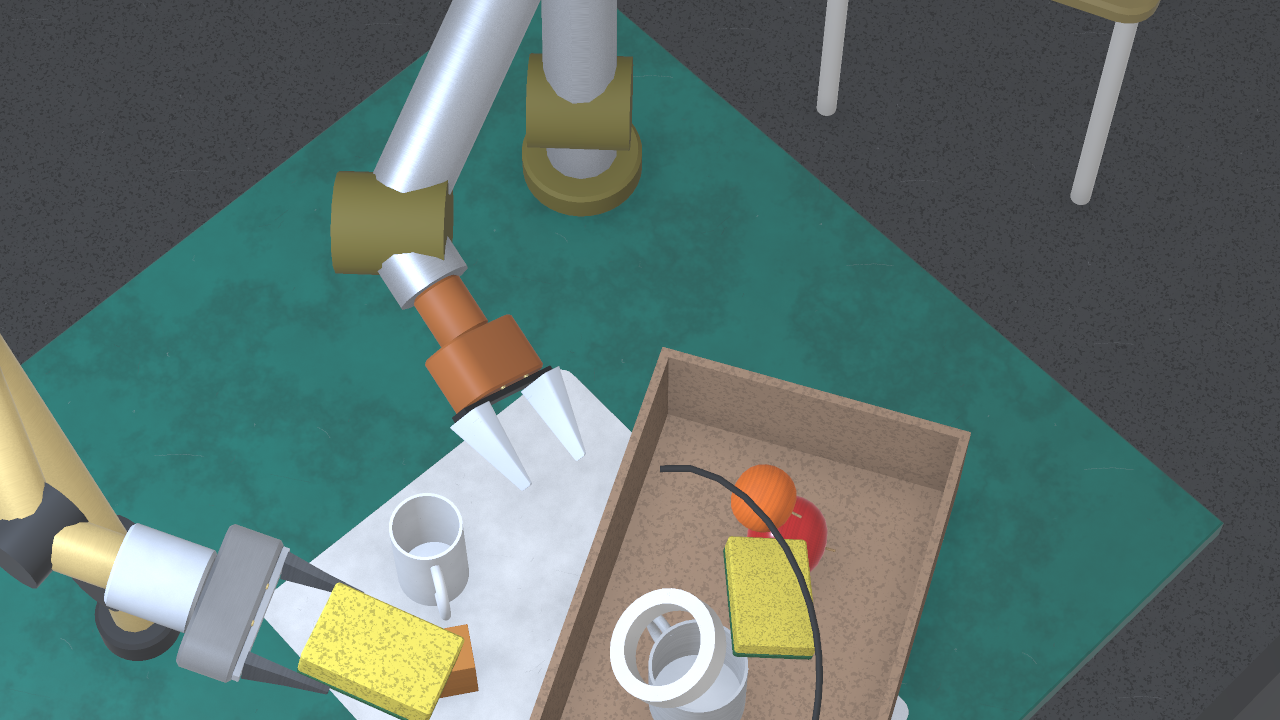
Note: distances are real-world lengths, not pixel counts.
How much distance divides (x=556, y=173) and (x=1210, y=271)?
131.3cm

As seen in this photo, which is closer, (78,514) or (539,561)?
(78,514)

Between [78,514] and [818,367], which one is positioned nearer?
[78,514]

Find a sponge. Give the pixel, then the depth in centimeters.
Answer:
(380, 654), 215.2 centimeters

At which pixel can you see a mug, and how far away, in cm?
(429, 550), 259.5 cm

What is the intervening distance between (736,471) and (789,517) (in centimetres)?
12.6

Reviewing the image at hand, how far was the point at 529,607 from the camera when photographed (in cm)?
257.2

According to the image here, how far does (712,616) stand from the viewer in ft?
7.942

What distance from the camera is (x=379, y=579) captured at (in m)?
2.585

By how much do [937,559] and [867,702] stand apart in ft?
0.535

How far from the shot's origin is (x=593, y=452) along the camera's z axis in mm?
2649

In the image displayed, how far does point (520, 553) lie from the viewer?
2.598 metres

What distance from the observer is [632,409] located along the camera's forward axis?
2.672 metres

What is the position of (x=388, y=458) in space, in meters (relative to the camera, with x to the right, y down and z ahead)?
(-0.245, 0.096, 2.647)

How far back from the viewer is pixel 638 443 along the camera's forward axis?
2522mm

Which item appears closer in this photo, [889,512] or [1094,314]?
[889,512]

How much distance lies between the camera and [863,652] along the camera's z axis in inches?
100.25

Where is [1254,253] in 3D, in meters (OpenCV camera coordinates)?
(0.848, -0.147, 3.757)

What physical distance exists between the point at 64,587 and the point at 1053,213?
169.9 cm
